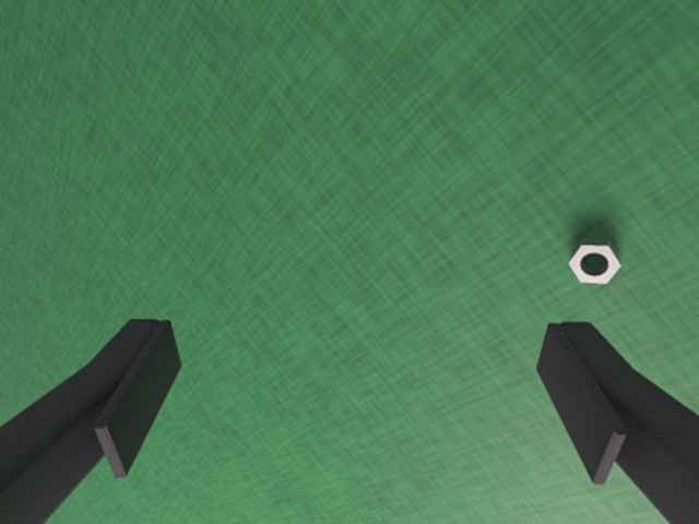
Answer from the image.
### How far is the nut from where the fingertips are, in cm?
Estimated at 8.9cm.

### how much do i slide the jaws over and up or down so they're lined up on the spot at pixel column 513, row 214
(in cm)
Roughly 5.5cm to the right and 1.0cm up.

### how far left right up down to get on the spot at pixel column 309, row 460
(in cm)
The move is 2.8cm to the left and 16.3cm down.

